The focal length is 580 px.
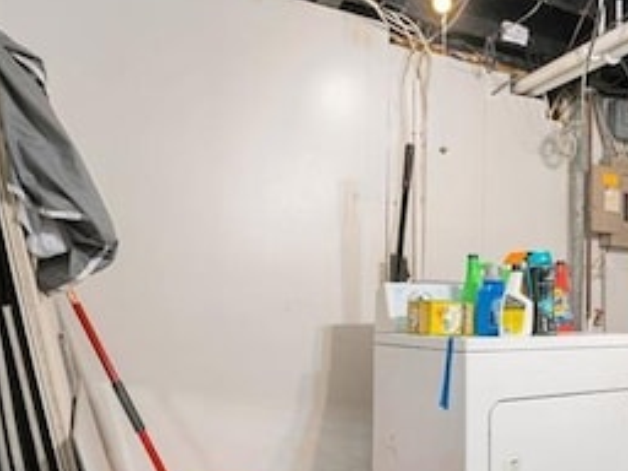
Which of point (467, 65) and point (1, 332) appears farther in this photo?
point (467, 65)

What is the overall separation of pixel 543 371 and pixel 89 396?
64.9 inches

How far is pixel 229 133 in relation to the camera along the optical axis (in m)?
2.73

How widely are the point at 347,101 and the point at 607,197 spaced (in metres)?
1.45

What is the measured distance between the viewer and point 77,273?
1779 mm

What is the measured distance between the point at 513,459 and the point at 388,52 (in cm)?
204

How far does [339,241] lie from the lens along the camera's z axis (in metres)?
2.79

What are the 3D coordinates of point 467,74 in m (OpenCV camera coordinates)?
(0.82, -0.84, 3.05)

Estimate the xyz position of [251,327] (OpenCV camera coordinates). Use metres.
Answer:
(-0.23, 0.40, 2.66)

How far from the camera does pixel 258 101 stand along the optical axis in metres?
2.77

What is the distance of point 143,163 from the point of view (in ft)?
8.65

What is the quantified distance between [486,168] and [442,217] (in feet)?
1.28

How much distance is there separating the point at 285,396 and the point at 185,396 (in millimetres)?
391

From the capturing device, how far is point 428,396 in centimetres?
182

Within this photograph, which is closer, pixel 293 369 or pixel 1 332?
pixel 1 332

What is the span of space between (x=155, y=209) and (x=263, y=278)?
0.48 m

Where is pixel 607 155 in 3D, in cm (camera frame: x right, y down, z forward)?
(172, -49, 317)

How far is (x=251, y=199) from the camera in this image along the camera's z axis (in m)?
2.72

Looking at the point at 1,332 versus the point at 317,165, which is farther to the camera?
the point at 317,165

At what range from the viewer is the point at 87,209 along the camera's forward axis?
1707 millimetres

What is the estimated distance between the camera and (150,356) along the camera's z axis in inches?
101
